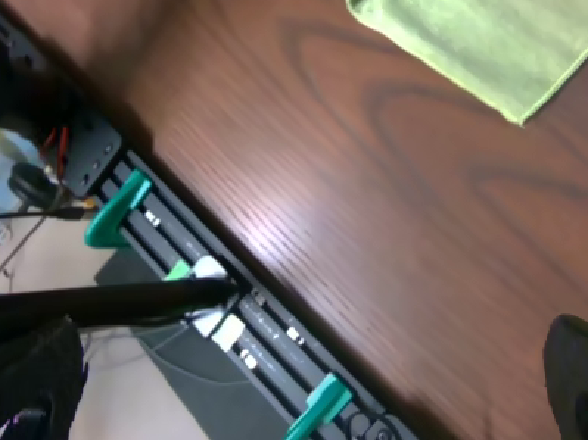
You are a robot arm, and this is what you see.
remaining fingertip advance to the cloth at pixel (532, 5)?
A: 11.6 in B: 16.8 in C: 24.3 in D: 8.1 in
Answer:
A: 11.6 in
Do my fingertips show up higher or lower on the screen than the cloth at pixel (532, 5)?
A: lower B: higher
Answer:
A: lower
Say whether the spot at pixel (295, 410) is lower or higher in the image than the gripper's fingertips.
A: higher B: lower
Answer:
B: lower
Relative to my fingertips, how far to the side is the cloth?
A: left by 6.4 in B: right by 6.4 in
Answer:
B: right by 6.4 in
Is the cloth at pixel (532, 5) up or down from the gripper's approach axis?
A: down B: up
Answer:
B: up
